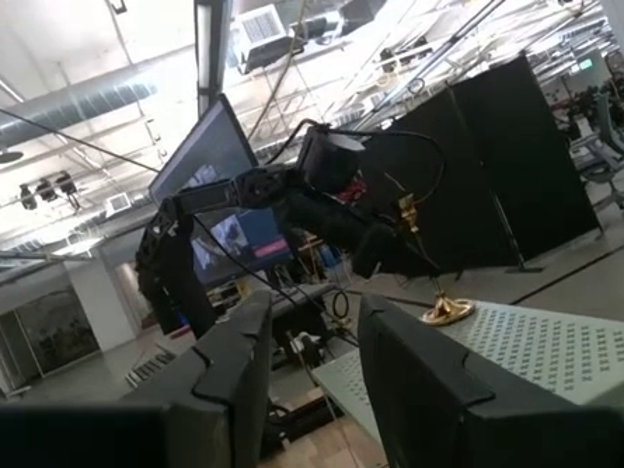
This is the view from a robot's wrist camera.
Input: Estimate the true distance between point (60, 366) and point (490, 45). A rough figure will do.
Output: Approximately 526 cm.
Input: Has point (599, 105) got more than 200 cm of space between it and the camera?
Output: yes
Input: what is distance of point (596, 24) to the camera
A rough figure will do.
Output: Depth: 486 cm.
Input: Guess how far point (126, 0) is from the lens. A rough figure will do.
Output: The depth is 265 cm.
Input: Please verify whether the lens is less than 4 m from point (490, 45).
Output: no
